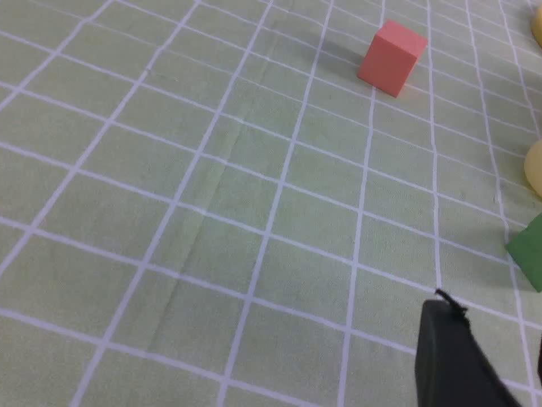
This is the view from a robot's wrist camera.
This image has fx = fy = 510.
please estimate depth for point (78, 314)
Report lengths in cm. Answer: 20.1
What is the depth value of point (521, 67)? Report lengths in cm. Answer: 47.3
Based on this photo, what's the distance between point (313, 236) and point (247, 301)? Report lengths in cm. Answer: 5.5
